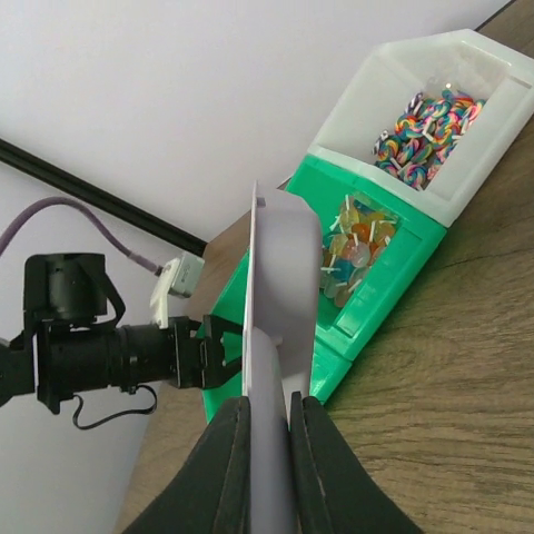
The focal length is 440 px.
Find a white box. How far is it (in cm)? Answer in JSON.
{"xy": [481, 67], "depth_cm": 32.7}
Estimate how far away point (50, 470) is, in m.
0.699
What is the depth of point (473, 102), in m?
0.357
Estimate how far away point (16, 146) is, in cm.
81.2
